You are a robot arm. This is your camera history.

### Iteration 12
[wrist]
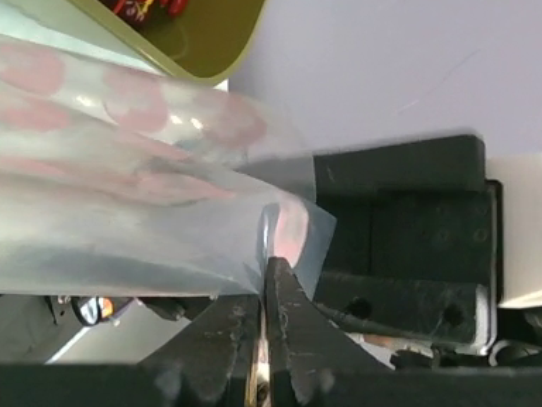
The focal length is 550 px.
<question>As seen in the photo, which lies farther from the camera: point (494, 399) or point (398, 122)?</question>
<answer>point (398, 122)</answer>
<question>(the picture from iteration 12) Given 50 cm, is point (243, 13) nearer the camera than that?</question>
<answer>yep</answer>

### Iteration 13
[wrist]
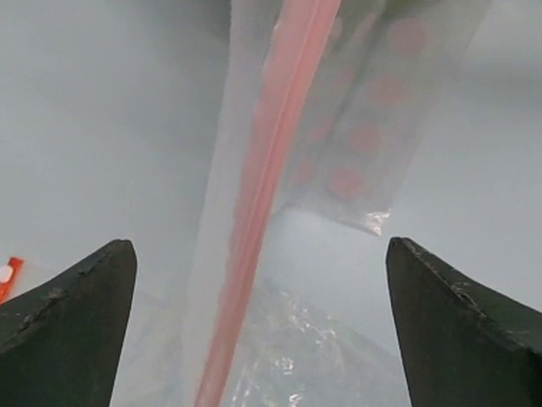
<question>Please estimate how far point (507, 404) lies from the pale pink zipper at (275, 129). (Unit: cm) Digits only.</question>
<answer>10.8</answer>

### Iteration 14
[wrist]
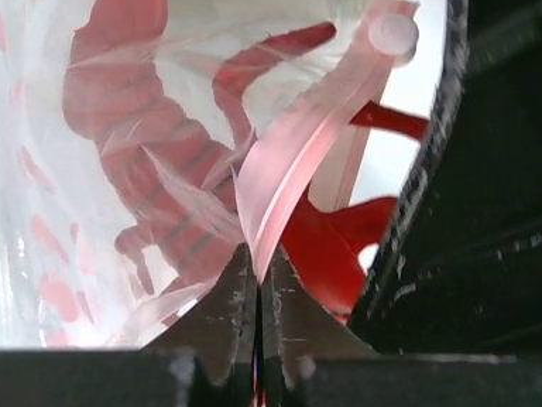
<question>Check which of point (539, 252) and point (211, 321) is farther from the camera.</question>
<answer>point (539, 252)</answer>
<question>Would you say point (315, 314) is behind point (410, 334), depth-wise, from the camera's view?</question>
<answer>nope</answer>
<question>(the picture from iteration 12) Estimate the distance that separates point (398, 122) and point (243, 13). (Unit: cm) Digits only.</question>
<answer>35.8</answer>

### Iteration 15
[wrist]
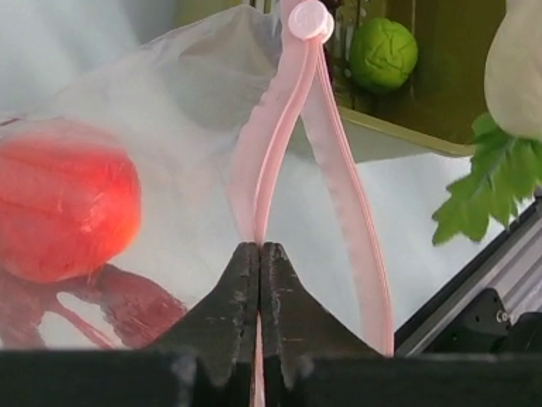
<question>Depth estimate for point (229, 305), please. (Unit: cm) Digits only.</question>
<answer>10.1</answer>
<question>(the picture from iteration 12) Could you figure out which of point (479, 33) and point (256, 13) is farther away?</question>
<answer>point (479, 33)</answer>
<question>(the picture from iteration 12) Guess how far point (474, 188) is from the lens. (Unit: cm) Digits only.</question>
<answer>21.1</answer>
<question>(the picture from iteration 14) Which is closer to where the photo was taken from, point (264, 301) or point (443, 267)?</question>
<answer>point (264, 301)</answer>
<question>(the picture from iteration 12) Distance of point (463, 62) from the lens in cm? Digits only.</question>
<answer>64.7</answer>
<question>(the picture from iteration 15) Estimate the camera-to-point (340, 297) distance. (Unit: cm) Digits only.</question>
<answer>56.2</answer>
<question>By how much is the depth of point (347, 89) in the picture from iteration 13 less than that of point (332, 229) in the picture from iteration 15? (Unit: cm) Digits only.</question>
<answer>9.2</answer>
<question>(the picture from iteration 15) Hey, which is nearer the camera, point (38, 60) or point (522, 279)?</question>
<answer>point (38, 60)</answer>
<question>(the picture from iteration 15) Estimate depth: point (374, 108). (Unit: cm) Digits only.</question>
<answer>57.2</answer>
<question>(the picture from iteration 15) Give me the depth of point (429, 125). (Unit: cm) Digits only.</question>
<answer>51.7</answer>
